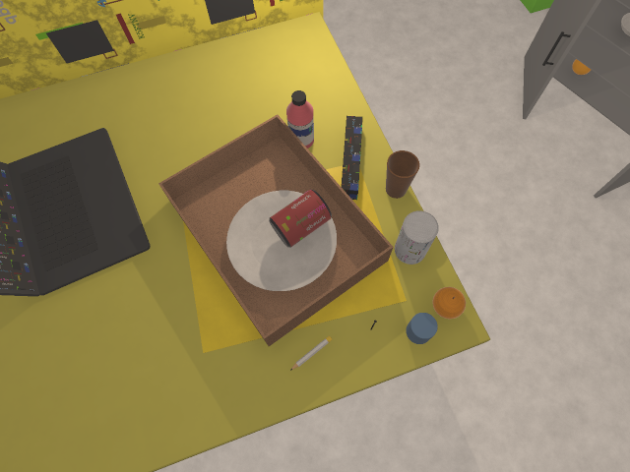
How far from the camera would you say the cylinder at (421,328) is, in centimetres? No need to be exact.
83 cm

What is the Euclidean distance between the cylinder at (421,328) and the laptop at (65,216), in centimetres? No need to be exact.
78 cm

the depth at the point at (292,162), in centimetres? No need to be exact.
105 cm

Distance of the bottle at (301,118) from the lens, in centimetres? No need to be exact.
97 cm

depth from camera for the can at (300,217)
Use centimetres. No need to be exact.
89 cm

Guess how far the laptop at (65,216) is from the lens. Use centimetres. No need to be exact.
99 cm

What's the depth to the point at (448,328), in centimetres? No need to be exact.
89 cm

